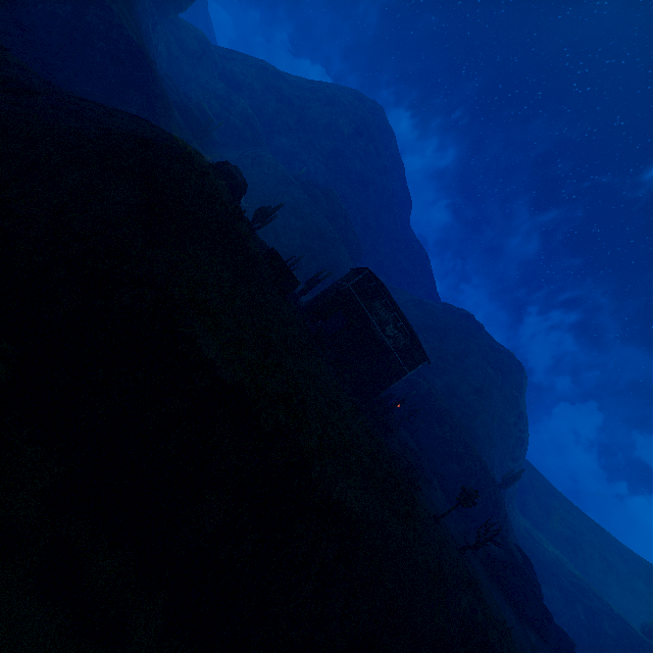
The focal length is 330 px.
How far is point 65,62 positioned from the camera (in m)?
29.1

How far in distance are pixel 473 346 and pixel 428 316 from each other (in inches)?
419

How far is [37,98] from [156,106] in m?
26.4

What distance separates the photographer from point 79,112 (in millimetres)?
16547

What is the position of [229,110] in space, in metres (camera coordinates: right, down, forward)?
(-20.98, -46.47, 70.31)

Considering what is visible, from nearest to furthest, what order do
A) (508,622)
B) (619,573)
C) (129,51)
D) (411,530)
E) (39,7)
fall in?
(411,530), (508,622), (39,7), (129,51), (619,573)

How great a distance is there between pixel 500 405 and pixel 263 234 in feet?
168

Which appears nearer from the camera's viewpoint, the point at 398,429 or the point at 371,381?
the point at 371,381

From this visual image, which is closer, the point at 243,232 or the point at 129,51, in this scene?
the point at 243,232

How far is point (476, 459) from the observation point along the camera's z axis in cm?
4091

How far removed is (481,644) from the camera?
52.0ft

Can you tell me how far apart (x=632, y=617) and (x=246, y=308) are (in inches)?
3762

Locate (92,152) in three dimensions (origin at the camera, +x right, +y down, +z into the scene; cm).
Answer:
(-1012, -752, 1412)

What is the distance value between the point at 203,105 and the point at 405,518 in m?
68.3

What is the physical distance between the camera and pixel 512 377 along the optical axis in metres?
68.6

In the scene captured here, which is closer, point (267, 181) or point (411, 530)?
point (411, 530)

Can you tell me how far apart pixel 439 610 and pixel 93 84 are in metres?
47.8

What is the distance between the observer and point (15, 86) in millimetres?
16031

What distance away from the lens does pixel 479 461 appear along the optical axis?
40812 millimetres

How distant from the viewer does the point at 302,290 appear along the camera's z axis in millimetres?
33844

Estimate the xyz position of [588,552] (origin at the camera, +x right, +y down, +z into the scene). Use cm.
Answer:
(6007, 5187, 7494)

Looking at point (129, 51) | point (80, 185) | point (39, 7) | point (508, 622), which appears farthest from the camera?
point (129, 51)

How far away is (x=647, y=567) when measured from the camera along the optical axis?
71.4 m
